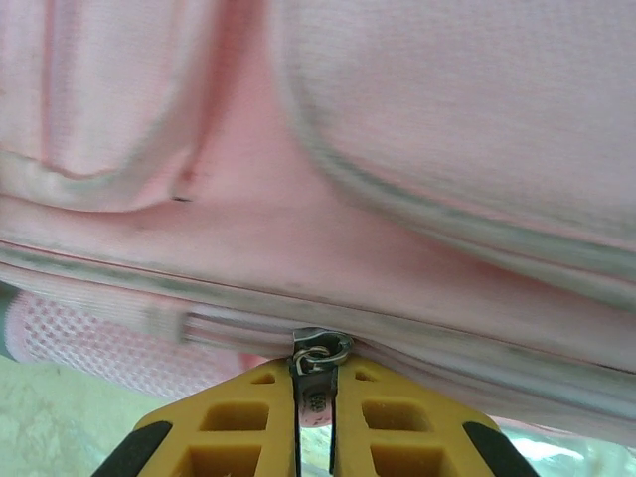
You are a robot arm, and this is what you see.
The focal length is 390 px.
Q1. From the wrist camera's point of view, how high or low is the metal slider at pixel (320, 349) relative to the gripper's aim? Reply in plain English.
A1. Estimate: 1.2cm up.

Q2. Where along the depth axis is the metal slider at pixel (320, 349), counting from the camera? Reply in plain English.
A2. Estimated at 8.8cm.

